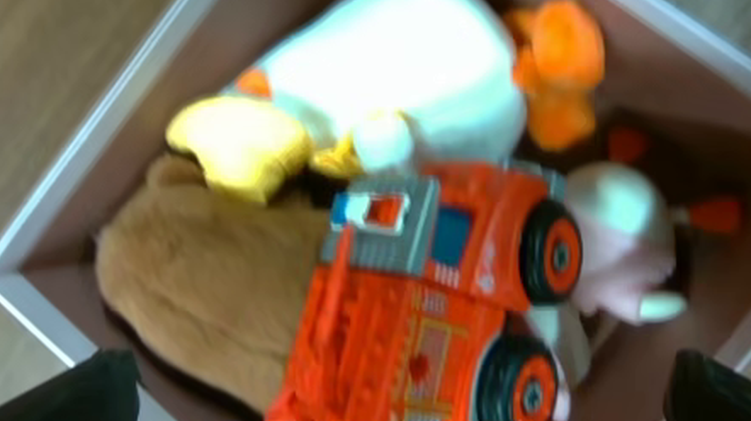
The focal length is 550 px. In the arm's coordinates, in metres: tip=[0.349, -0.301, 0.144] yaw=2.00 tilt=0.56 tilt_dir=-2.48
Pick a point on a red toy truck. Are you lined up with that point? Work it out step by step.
Red toy truck: at (422, 387)
Going straight down, the gripper lands at: (427, 330)
Offset right in the image: about -0.001 m
Offset up in the image: about -0.015 m
Image right, in the arm's axes = (cos(yaw), sin(yaw)) = (cos(2.00), sin(2.00)) = (-0.416, 0.909)
Image up, in the arm's axes = (-sin(yaw), cos(yaw)) = (-0.909, -0.416)
Move = offset right * image right + offset up * image up = -0.001 * (-0.416, 0.909) + (-0.015) * (-0.909, -0.416) = (0.014, 0.005) m
New position = tip + move = (0.349, -0.301) + (0.014, 0.005) = (0.363, -0.296) m
Length of the move = sqrt(0.014^2 + 0.005^2) = 0.015 m
Lined up (within 0.02 m)? 0.015 < 0.02, so yes
